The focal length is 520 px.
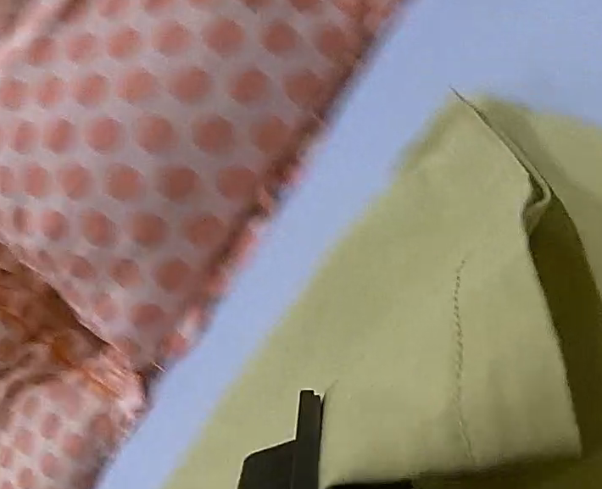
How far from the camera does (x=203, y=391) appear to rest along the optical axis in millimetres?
336

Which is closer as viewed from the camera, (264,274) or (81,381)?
(264,274)

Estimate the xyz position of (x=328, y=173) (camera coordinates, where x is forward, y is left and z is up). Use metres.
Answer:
(0.336, -0.018, 0.046)

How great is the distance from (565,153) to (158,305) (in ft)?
1.11

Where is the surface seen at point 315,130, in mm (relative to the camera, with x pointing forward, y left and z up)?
(391, -11, 87)

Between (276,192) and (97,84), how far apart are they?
0.17 metres

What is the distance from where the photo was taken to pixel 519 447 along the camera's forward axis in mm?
99

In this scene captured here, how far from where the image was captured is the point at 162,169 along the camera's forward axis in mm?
378

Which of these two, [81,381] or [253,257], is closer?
[253,257]

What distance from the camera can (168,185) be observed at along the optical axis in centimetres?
38.2

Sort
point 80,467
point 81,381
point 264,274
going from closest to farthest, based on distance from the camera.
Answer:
point 264,274
point 80,467
point 81,381

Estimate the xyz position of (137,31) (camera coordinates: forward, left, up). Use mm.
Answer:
(374, 128, 167)

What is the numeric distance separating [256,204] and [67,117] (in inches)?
6.69

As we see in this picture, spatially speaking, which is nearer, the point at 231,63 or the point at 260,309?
the point at 260,309

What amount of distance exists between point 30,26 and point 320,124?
0.27 m

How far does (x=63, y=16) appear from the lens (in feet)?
1.26

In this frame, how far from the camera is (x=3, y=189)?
0.41 metres

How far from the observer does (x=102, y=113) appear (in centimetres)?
37.6

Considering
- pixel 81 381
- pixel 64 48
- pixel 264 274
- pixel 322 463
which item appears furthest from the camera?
pixel 81 381

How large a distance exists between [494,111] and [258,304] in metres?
0.19

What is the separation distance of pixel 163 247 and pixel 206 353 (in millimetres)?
91

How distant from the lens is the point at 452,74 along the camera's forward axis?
25.7 cm

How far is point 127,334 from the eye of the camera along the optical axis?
42.7cm
